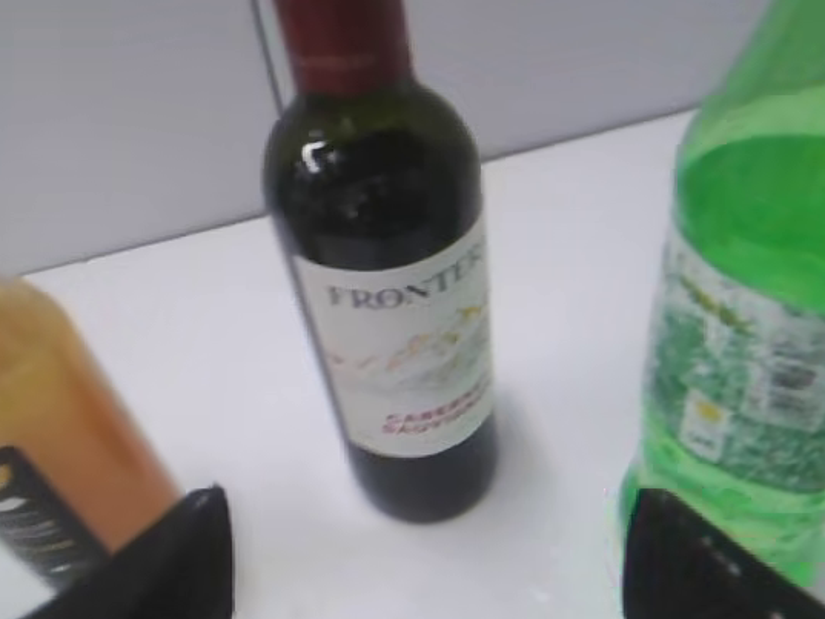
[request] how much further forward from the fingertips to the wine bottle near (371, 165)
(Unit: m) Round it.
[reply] about 0.08 m
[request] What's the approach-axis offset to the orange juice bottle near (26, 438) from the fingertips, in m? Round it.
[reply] about 0.09 m
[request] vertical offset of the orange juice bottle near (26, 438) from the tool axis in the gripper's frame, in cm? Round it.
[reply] 3 cm down
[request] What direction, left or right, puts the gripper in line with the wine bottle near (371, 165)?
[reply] left
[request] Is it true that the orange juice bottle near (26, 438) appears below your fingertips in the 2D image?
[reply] no
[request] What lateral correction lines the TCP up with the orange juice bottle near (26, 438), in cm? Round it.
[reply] 11 cm to the left
